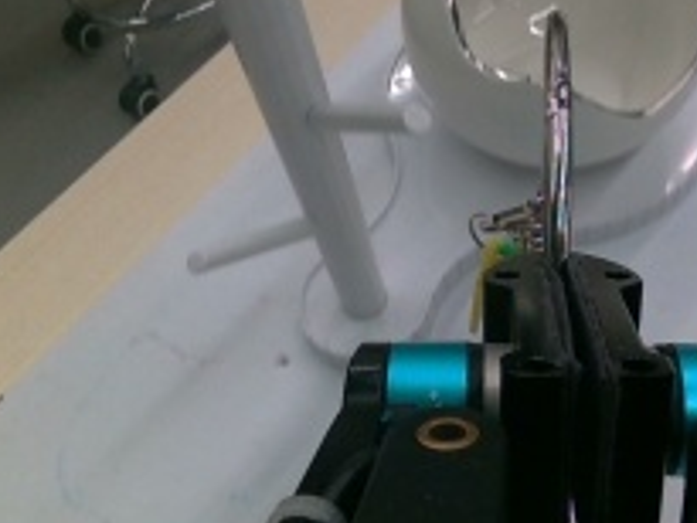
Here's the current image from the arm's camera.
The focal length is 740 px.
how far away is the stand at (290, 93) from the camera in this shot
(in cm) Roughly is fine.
I'd say 21 centimeters.

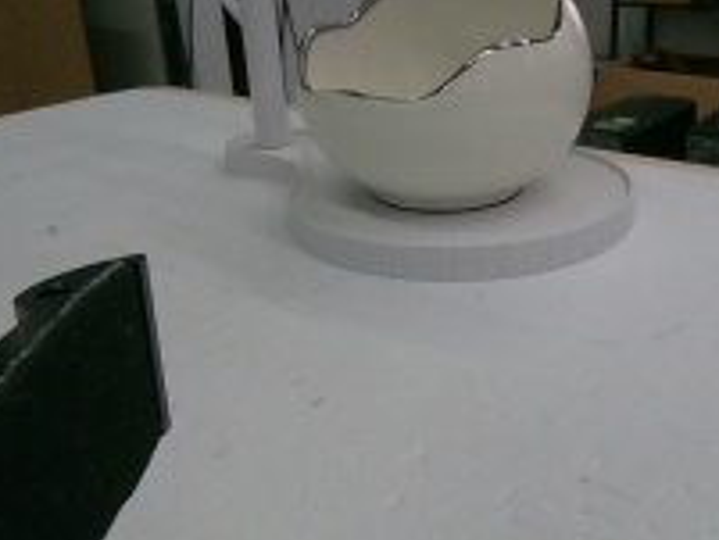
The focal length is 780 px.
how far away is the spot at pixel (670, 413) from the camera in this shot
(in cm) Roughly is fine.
I'd say 21 centimeters.

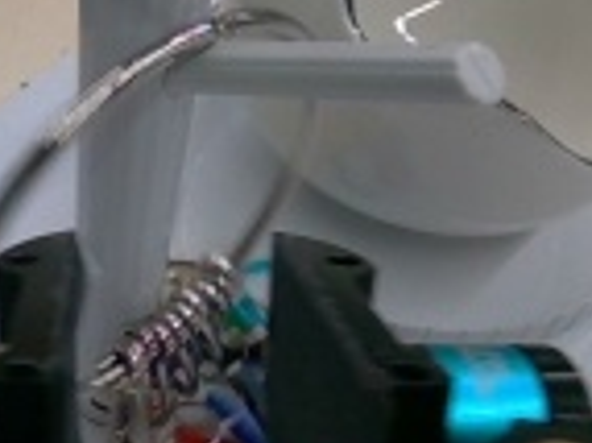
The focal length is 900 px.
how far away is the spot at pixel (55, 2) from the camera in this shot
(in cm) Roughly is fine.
I'd say 37 centimeters.

